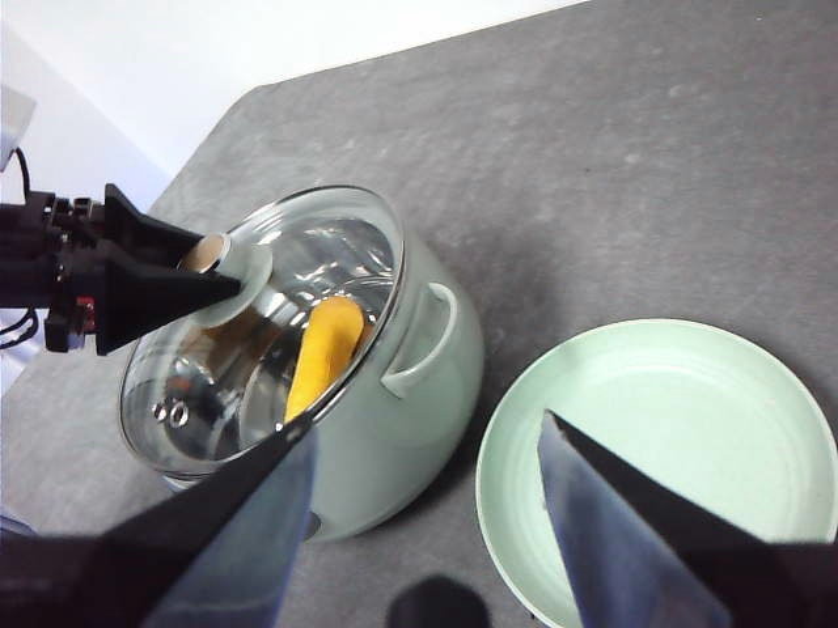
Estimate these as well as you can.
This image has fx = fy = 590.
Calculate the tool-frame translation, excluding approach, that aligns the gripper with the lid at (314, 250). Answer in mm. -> Left: 98 mm, then down: 62 mm
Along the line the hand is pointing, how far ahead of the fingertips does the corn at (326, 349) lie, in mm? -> About 288 mm
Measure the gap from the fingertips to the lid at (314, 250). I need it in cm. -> About 39.5 cm
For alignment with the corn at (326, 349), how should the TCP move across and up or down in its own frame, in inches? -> Left: 3.0 in, then down: 4.5 in
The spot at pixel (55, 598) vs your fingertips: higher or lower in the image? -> Lower
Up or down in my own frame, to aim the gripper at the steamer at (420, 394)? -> Down
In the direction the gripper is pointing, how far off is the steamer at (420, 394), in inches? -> About 8.1 in
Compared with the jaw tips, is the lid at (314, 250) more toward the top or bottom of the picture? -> Top
